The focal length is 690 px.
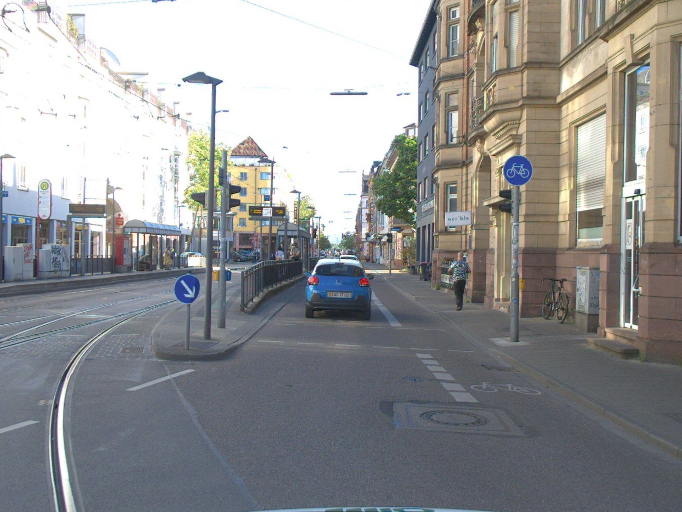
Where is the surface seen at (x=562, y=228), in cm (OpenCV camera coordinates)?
(585, -70, 1819)

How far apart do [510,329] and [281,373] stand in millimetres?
8110

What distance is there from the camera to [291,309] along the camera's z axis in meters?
19.2

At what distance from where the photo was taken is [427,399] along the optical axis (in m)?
6.95

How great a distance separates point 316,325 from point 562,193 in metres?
7.89

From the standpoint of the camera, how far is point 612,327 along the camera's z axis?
1220 centimetres

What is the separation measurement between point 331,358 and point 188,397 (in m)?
3.42

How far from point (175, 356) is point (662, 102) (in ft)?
26.7

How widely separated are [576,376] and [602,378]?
46 centimetres

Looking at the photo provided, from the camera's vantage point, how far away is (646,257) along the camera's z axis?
35.6ft

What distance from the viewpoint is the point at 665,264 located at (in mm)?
10480

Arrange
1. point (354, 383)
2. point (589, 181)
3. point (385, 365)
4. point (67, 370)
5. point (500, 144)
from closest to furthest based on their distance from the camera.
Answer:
point (354, 383) < point (67, 370) < point (385, 365) < point (589, 181) < point (500, 144)

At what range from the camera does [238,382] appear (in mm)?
7171

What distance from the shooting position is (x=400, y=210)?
60658mm

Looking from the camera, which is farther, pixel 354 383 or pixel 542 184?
pixel 542 184

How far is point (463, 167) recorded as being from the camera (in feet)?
102

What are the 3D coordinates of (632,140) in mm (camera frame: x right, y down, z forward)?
(4982, -1887, 11739)

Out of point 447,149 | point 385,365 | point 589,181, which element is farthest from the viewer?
point 447,149

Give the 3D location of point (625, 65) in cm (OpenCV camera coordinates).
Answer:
(490, -313, 1184)

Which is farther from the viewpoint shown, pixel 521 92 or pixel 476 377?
pixel 521 92

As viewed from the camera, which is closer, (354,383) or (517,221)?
(354,383)

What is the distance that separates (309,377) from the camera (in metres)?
7.78

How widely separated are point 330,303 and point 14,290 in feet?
39.4
